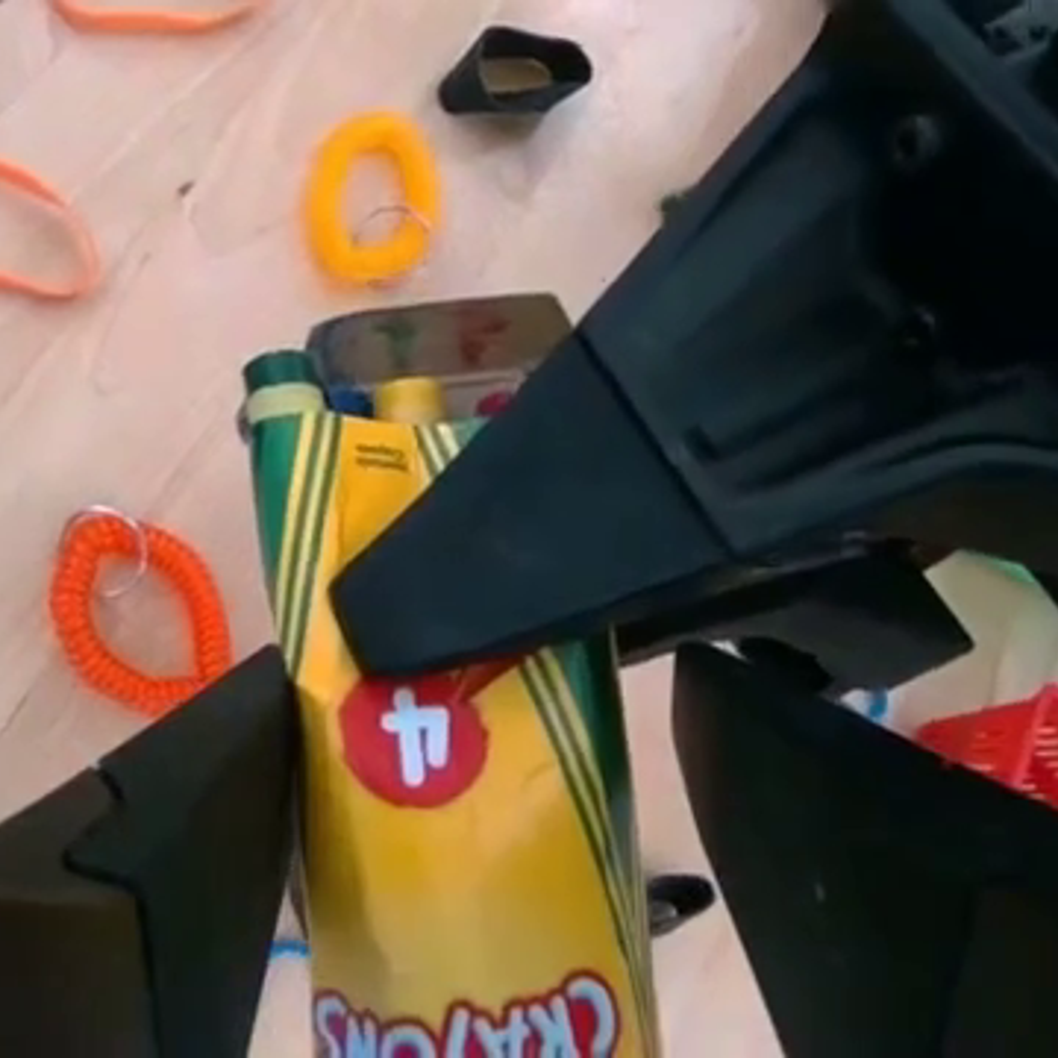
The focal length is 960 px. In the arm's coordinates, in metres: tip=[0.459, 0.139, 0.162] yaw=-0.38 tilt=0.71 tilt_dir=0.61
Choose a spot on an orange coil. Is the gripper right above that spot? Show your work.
Orange coil: pixel (101, 539)
Where the gripper would land: (506, 687)
Gap right in the picture ≈ -0.026 m
Gap up in the picture ≈ 0.043 m
Picture right, in the arm's axes = (cos(yaw), sin(yaw)) = (cos(-0.38), sin(-0.38)) = (0.929, -0.371)
Picture up, in the arm's axes = (-sin(yaw), cos(yaw)) = (0.371, 0.929)
Move = gap right × picture right + gap up × picture up = -0.026 × (0.929, -0.371) + 0.043 × (0.371, 0.929) = (-0.008, 0.050) m
Target = tip + move = (0.459, 0.139) + (-0.008, 0.050) = (0.451, 0.189) m
Distance to move = √((-0.008)² + 0.050²) = 0.051 m
Lined up (within 0.02 m)? 0.051 ≥ 0.02, so no
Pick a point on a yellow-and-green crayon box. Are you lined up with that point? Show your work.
Yellow-and-green crayon box: pixel (480, 944)
Where the gripper would land: (506, 687)
Gap right in the picture ≈ -0.008 m
Gap up in the picture ≈ -0.025 m
Picture right, in the arm's axes = (cos(yaw), sin(yaw)) = (cos(-0.38), sin(-0.38)) = (0.929, -0.371)
Picture up, in the arm's axes = (-sin(yaw), cos(yaw)) = (0.371, 0.929)
Move = gap right × picture right + gap up × picture up = -0.008 × (0.929, -0.371) + (-0.025) × (0.371, 0.929) = (-0.017, -0.020) m
Target = tip + move = (0.459, 0.139) + (-0.017, -0.020) = (0.442, 0.119) m
Distance to move = √((-0.017)² + (-0.020)²) = 0.026 m
Lined up (within 0.02 m)? 0.026 ≥ 0.02, so no
